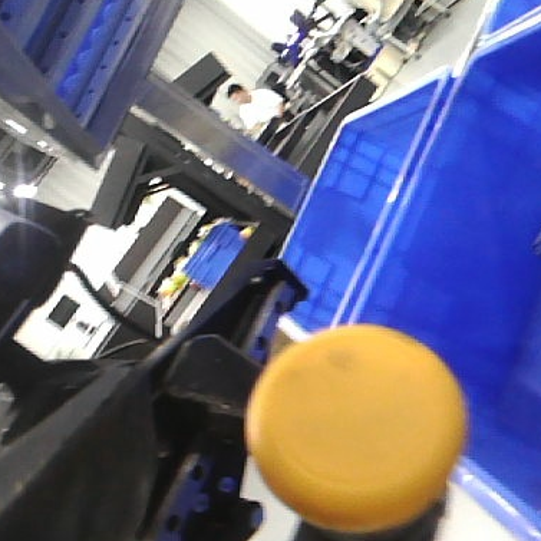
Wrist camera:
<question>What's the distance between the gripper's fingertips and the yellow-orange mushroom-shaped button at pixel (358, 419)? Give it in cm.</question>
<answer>Distance is 0.4 centimeters.</answer>
